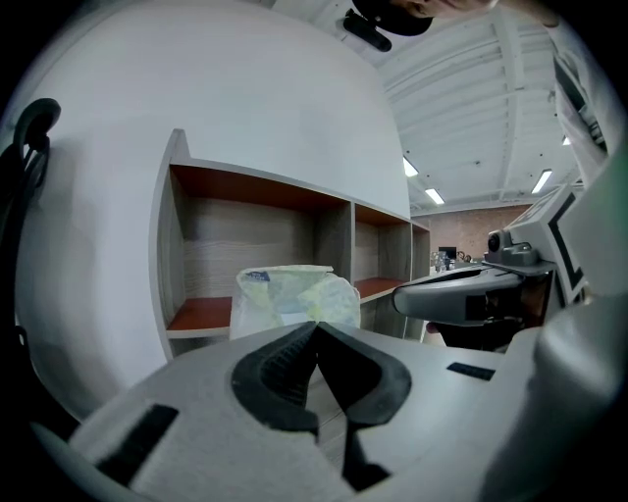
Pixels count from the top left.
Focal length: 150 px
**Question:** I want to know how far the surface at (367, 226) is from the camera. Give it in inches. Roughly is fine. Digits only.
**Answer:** 20

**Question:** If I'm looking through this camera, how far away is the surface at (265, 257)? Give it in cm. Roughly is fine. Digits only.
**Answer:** 32

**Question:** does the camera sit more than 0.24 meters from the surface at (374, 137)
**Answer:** Yes

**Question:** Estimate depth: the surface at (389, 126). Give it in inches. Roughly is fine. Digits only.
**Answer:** 27

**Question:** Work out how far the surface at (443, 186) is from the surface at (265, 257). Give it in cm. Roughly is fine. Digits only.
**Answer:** 432

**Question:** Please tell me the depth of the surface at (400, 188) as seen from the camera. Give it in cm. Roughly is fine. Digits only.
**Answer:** 69

